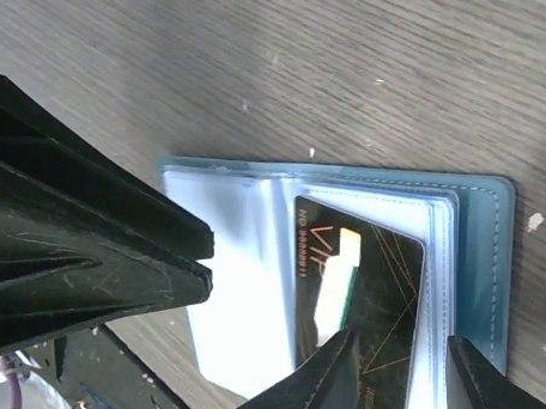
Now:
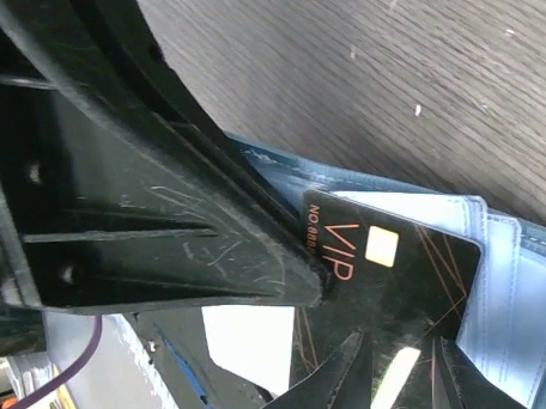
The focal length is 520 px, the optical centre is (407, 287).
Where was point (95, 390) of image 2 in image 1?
out of view
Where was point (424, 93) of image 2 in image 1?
[315, 137]
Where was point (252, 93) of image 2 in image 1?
[152, 147]
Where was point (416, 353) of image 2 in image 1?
hidden
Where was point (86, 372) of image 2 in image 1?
out of view
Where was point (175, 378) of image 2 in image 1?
out of view
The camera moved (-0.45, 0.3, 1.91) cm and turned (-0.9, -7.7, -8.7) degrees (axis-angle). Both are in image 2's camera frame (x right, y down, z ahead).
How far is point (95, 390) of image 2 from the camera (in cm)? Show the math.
In image 1: out of view, so can't triangulate
Depth ≈ 55.1 cm
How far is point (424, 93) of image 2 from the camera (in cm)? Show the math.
In image 1: (315, 137)
Lens distortion: small
Without the rotation = (315, 137) rotated by (0.9, 7.7, 8.7) degrees = (409, 123)
Parallax in y = 123 - 93 = 30 px
Pixels from centre = 123 - 287 = -164 px
Depth = (focal length · move down - pixels from centre · move ahead) / parallax = (520 · 0.3 - (-164) · 1.91) / 30 = (156 - (-313.24)) / 30 = 469.24 / 30 = 15.6 cm
